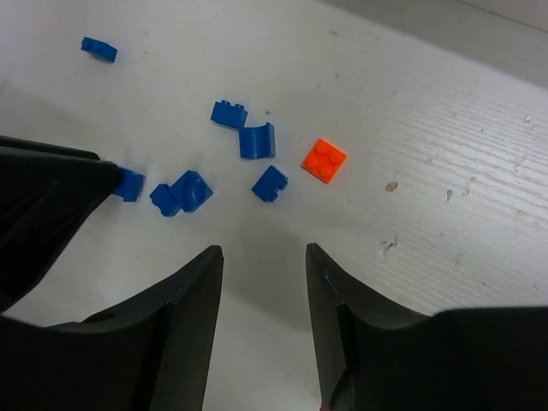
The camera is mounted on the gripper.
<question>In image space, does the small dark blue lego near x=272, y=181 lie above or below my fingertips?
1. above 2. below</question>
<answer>1</answer>
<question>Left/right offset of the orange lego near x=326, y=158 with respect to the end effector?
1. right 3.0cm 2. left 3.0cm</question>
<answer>1</answer>
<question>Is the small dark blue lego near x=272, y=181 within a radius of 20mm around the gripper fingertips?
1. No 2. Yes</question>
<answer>1</answer>
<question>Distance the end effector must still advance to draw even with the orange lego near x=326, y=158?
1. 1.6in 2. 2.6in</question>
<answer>1</answer>
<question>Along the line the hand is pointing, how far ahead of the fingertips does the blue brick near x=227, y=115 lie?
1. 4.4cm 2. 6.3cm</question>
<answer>2</answer>
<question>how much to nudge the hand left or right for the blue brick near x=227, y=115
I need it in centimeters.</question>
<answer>left 1.9cm</answer>
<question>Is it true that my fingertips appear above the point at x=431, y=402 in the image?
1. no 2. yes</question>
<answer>2</answer>
